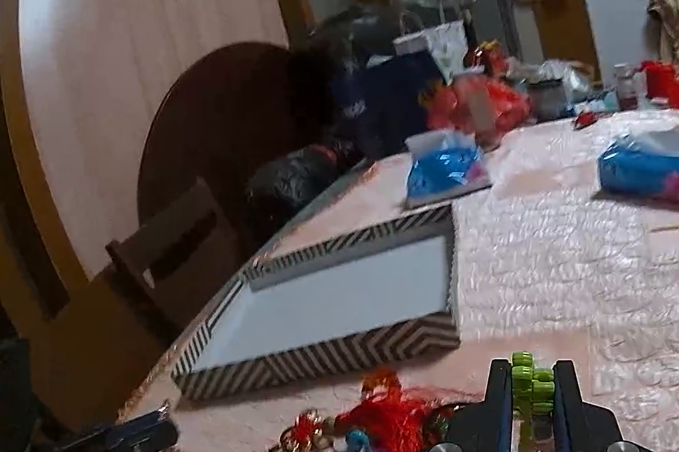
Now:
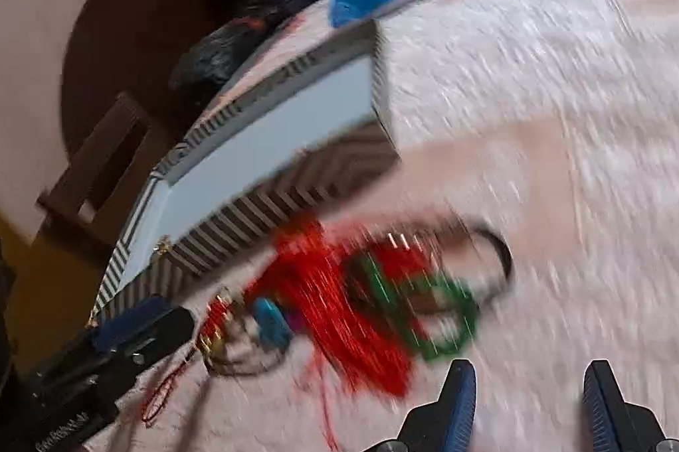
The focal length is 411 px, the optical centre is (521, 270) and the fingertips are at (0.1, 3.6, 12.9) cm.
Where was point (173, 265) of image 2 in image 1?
[266, 368]
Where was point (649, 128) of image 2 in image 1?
[649, 350]
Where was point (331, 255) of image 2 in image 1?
[411, 410]
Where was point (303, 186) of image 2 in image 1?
[387, 346]
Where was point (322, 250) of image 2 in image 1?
[403, 404]
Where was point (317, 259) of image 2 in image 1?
[400, 411]
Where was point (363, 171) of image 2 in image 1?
[433, 345]
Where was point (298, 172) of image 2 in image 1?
[384, 336]
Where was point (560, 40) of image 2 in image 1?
[593, 254]
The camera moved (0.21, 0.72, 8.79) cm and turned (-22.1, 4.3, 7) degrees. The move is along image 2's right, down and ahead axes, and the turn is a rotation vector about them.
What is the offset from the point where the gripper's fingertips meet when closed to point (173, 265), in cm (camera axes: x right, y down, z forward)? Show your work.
Match in image 1: (266, 368)
Lens distortion: too large to triangulate
Depth by eye ≈ 20.8 cm
Right of the camera ≈ -24.1 cm
Down from the camera ≈ -0.3 cm
Offset = (right, down, depth) − fingertips = (-24.1, -0.3, 20.8) − (0.1, 3.6, 12.9) = (-24.2, -3.9, 7.9) cm
Would closing now pinch that exact spot? no
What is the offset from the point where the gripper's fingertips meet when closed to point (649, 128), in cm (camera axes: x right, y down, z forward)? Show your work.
Match in image 1: (649, 350)
Lens distortion: too large to triangulate
Depth by eye ≈ 18.9 cm
Right of the camera ≈ 6.4 cm
Down from the camera ≈ -7.1 cm
Offset = (right, down, depth) − fingertips = (6.4, -7.1, 18.9) − (0.1, 3.6, 12.9) = (6.3, -10.7, 6.0) cm
Would closing now pinch that exact spot? no
